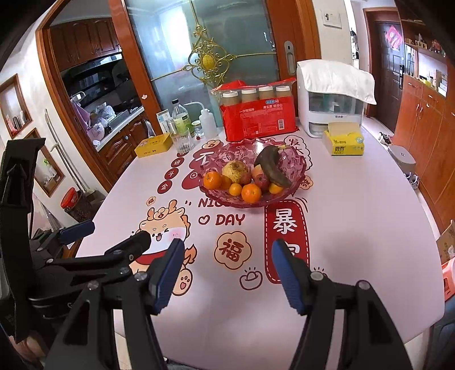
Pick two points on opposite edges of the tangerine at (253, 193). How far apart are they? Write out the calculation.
Actual size ≈ 4.4 cm
Edges: (241, 193), (261, 193)
Apparent size = 261 - 241 = 20 px
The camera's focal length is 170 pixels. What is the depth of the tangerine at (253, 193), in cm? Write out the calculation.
Distance from the camera = focal length × actual size / apparent size = 170 × 4.4 / 20 = 37.4 cm
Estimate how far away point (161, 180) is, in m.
0.58
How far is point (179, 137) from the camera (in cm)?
63.3
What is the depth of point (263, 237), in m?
0.36
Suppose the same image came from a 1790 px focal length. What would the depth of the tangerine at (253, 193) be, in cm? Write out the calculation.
Distance from the camera = focal length × actual size / apparent size = 1790 × 4.4 / 20 = 393.8 cm
